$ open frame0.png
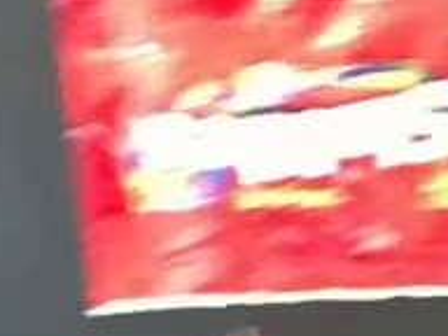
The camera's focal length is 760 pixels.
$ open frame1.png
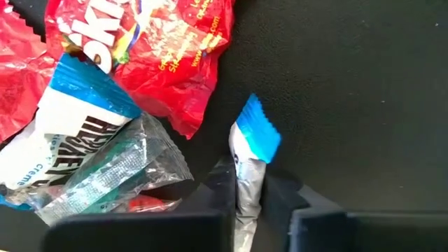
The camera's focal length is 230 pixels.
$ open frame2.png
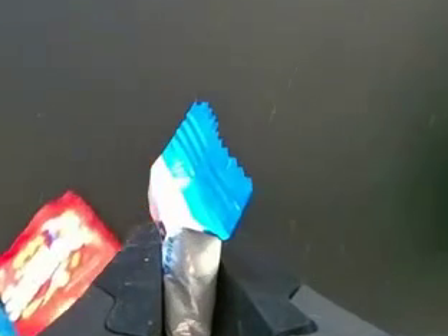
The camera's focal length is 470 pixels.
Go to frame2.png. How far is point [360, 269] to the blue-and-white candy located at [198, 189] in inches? 8.8
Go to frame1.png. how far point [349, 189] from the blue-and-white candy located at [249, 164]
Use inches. 2.4
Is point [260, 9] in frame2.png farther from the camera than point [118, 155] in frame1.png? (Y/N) Y
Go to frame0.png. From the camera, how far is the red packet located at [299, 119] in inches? 5.5
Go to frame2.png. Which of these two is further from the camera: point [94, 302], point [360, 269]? point [360, 269]
